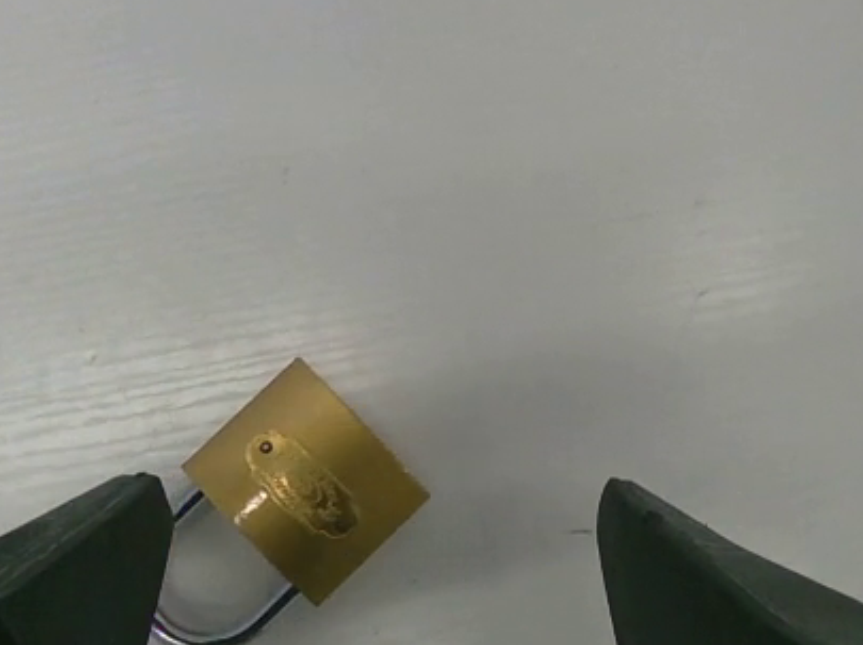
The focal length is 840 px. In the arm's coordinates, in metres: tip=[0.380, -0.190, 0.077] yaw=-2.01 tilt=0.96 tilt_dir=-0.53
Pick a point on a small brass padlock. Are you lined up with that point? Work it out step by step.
Small brass padlock: at (295, 467)
Spot straight below the gripper: (360, 479)
Error right in the picture ≈ -0.016 m
Error up in the picture ≈ 0.003 m
Picture right, in the arm's axes = (cos(yaw), sin(yaw)) = (cos(-2.01), sin(-2.01)) = (-0.425, -0.905)
Picture up, in the arm's axes = (-sin(yaw), cos(yaw)) = (0.905, -0.425)
Move = error right × picture right + error up × picture up = -0.016 × (-0.425, -0.905) + 0.003 × (0.905, -0.425) = (0.010, 0.013) m
Goal = tip + move = (0.380, -0.190) + (0.010, 0.013) = (0.390, -0.177) m
Length of the move = √(0.010² + 0.013²) = 0.016 m
Lined up (within 0.02 m)? 0.016 < 0.02, so yes
